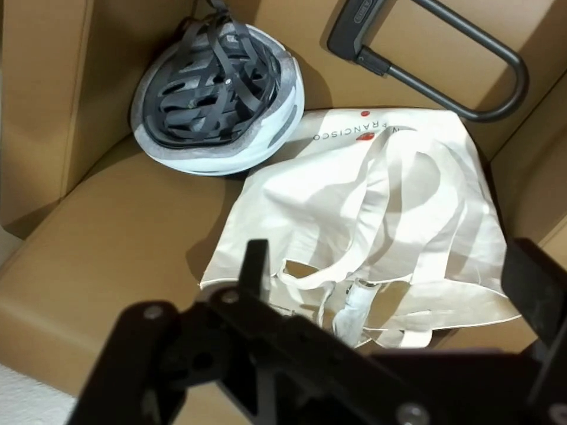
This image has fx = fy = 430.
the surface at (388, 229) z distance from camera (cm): 54
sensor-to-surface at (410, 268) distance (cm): 48
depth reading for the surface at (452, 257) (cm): 51
